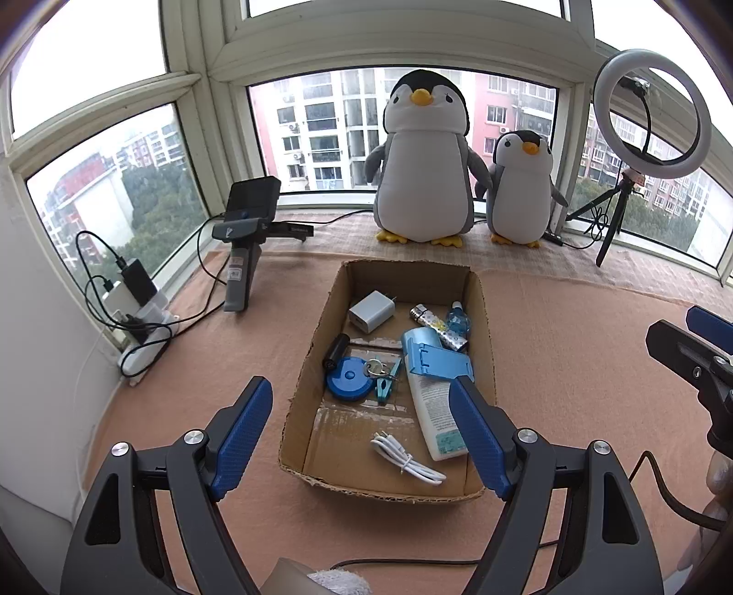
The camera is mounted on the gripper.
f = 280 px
Prompt: Work out how far the white tube is from the camera's viewpoint.
(a) 23.8 centimeters
(b) 13.6 centimeters
Response: a

Prompt: Is the small blue bottle farther from the camera than the blue stand at 437,361, or is it the other way around?
(a) the small blue bottle
(b) the blue stand
Response: a

Prompt: Which object has the greater depth, the blue tape measure or the white charger?
(a) the white charger
(b) the blue tape measure
Response: a

Prompt: Tell me which of the teal clip and the grey stand at 249,229 sits nearer to the lens.
(a) the teal clip
(b) the grey stand
Response: a

